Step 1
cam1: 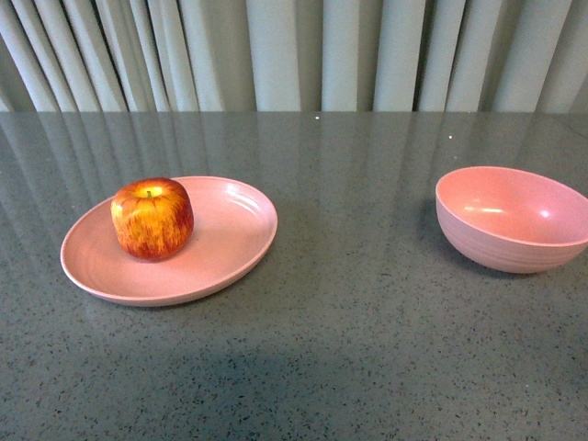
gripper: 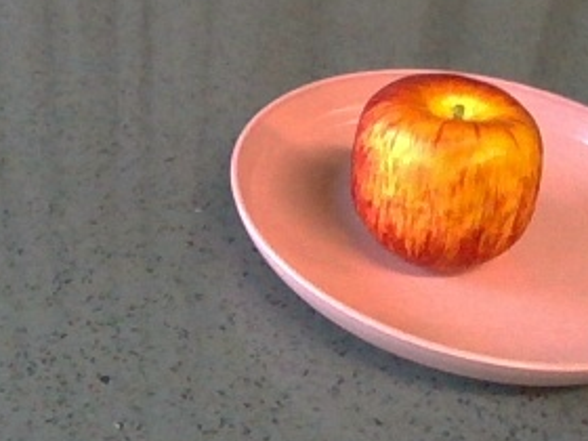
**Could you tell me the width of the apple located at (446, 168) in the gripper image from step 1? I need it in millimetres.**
Somewhere near 67 millimeters.

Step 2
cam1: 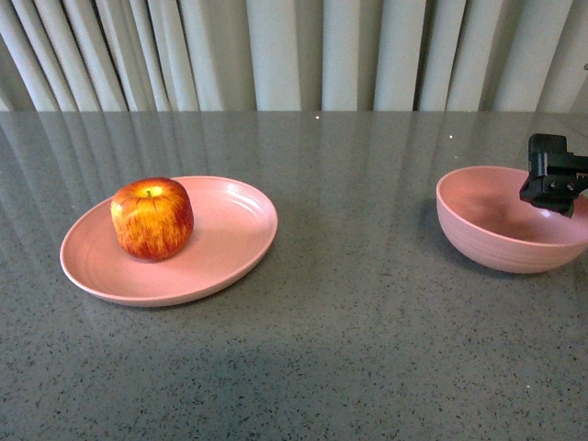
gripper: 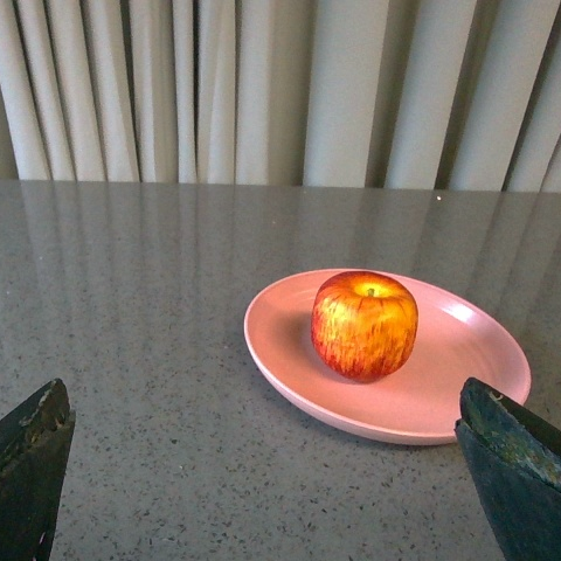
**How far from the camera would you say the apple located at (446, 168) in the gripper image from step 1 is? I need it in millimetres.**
Around 291 millimeters.

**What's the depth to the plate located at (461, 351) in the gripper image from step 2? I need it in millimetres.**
Its depth is about 354 millimeters.

